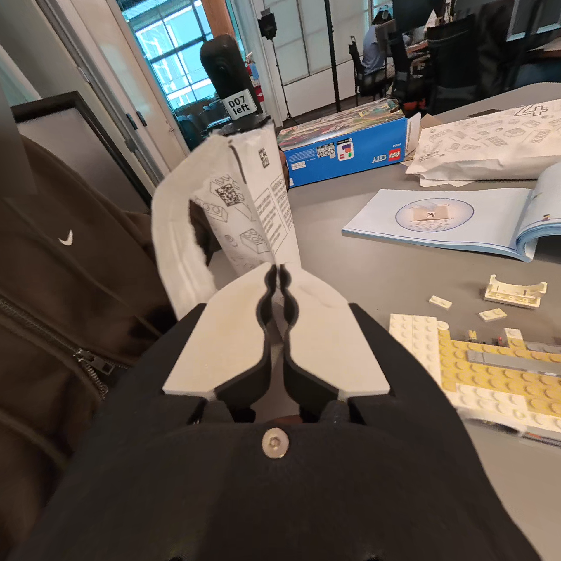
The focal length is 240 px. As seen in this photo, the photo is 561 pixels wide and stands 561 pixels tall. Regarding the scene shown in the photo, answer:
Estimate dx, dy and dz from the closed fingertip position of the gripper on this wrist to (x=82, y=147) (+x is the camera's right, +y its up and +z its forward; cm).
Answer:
(-47.0, 30.8, 41.6)

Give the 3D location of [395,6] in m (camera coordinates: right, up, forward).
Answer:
(1.805, 4.285, 3.686)

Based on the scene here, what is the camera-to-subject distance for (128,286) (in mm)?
296

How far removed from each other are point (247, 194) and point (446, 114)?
72.7cm

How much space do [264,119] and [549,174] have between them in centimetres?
32.2

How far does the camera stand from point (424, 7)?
3539 millimetres

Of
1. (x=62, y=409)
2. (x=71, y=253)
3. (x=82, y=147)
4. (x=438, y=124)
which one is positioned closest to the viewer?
(x=62, y=409)

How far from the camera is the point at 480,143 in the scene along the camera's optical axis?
32.4cm

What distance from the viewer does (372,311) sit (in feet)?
0.757

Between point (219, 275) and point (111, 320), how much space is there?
14.4 cm

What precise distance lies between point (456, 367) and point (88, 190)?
1.332 ft

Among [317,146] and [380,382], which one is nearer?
[380,382]

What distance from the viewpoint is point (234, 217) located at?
13.6 cm

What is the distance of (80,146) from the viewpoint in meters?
0.557

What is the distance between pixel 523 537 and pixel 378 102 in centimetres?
67.1

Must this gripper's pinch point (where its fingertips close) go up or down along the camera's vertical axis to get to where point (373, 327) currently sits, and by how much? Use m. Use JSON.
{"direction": "down", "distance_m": 0.025}

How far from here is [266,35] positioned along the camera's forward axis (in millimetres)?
3929

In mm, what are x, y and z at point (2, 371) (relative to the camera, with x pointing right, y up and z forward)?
(-193, -63, 164)

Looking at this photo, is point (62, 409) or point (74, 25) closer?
point (62, 409)

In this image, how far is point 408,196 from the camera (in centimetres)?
35.5

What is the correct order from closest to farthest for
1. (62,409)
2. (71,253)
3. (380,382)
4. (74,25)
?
(380,382) → (62,409) → (71,253) → (74,25)

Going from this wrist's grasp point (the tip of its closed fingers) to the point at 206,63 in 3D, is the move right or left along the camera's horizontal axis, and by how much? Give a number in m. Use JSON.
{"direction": "left", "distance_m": 0.085}

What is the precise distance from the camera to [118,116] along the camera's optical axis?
8.074 ft

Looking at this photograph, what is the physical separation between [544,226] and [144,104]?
13.070ft

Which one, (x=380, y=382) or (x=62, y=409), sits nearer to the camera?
(x=380, y=382)

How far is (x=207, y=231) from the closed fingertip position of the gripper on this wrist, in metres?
0.282

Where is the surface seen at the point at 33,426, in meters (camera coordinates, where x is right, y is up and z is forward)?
(-0.175, -0.104, 0.167)
